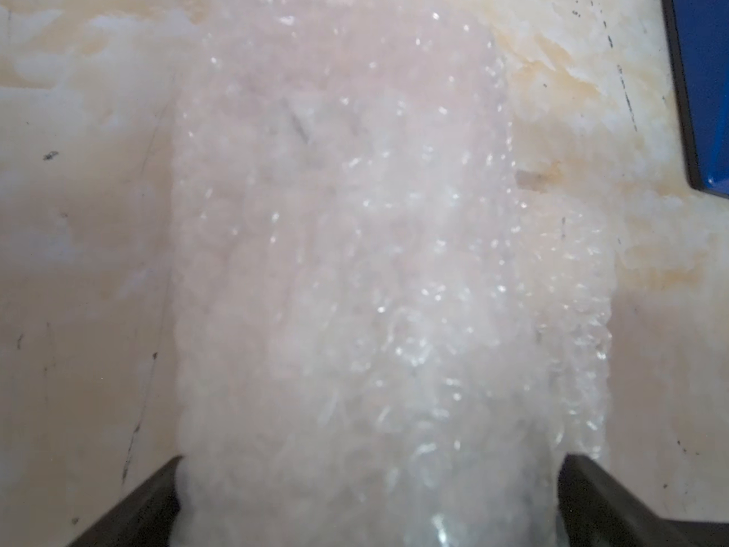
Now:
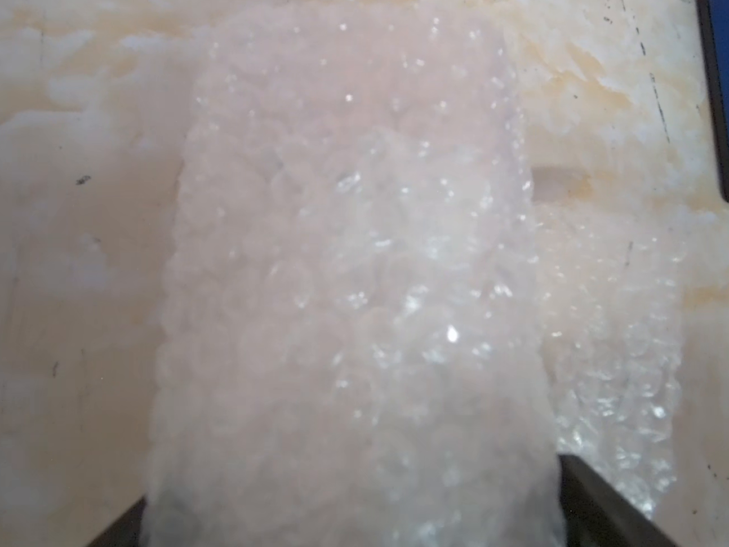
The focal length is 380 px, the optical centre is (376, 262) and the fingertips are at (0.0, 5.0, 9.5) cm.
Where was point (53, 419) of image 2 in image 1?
[18, 392]
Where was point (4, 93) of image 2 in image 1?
out of view
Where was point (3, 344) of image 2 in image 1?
out of view
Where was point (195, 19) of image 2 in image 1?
[167, 1]
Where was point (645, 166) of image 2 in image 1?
[614, 153]
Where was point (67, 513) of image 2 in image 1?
[33, 486]
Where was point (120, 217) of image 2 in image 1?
[88, 192]
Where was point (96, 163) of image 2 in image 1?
[64, 139]
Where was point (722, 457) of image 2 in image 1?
[691, 433]
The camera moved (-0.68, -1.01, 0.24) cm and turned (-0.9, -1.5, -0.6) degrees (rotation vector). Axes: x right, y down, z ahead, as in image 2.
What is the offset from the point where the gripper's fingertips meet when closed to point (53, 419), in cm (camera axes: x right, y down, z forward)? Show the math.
Match in image 1: (18, 392)
Lens distortion: small
Corrected for the turn = (18, 392) rotated by (0.9, 1.5, 0.6) degrees = (37, 379)
Parallax in y = 379 - 419 = -40 px
Pixels from centre = 379 - 262 = 117 px
Depth = (focal length * move down - pixels from centre * move ahead) / parallax = (380 * (-1.01) - 117 * 0.24) / (-40) = (-383.8 - 28.08) / (-40) = -411.88 / (-40) = 10.3 cm
Right of the camera ≈ -8.8 cm
Down from the camera ≈ 4.0 cm
From the fingertips = (right, down, depth) - fingertips = (-8.8, 4.0, 10.3) - (0.0, 5.0, 9.5) = (-8.8, -1.0, 0.8) cm
Is that point where the fingertips would close? no
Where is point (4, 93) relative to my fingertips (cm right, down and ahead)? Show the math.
Match in image 1: out of view, so can't triangulate
Estimated depth ≈ 11.5 cm
Right of the camera ≈ -11.3 cm
Down from the camera ≈ -4.8 cm
From the fingertips = (right, down, depth) - fingertips = (-11.3, -4.8, 11.5) - (0.0, 5.0, 9.5) = (-11.3, -9.8, 2.0) cm
Is that point where the fingertips would close? no
